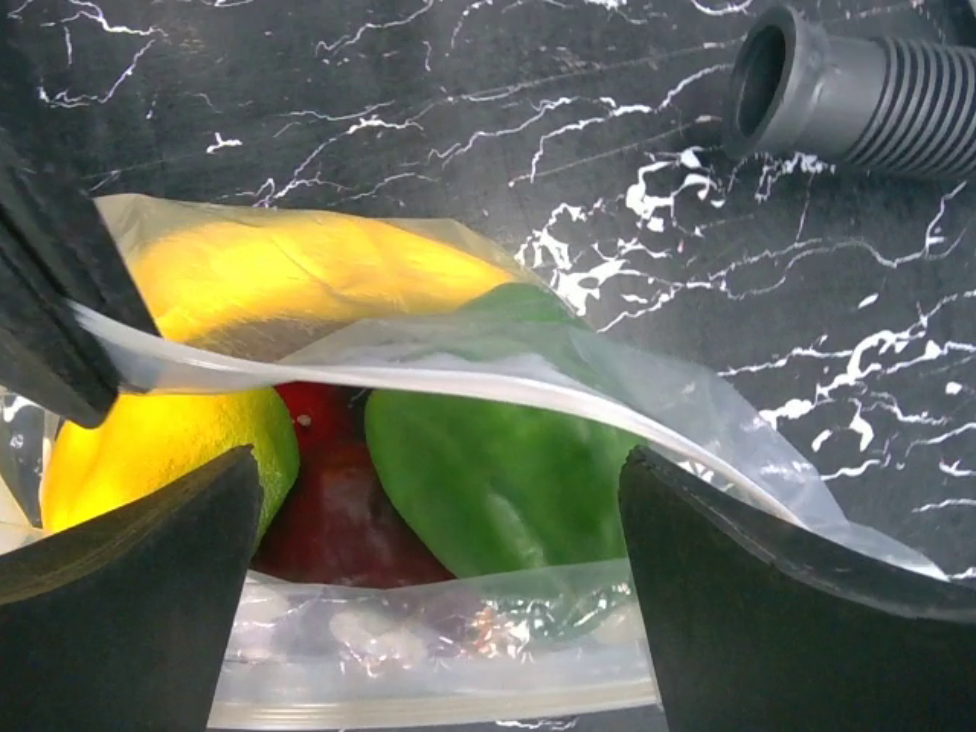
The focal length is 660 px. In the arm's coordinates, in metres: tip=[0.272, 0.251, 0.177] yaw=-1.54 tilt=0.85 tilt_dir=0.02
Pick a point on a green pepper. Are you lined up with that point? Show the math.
Green pepper: at (496, 471)
Going straight down, the gripper lands at: (436, 439)
Offset right in the picture: about 0.016 m
Offset up in the picture: about -0.007 m
Picture right, in the arm's axes = (cos(yaw), sin(yaw)) = (cos(-1.54), sin(-1.54)) = (0.031, -1.000)
Picture up, in the arm's axes = (-sin(yaw), cos(yaw)) = (1.000, 0.031)
Move = offset right * picture right + offset up * picture up = 0.016 * (0.031, -1.000) + (-0.007) * (1.000, 0.031) = (-0.007, -0.016) m
Target = tip + move = (0.272, 0.251) + (-0.007, -0.016) = (0.265, 0.235) m
Length of the move = sqrt((-0.007)^2 + (-0.016)^2) = 0.017 m
Lined up (within 0.02 m)? 0.017 < 0.02, so yes
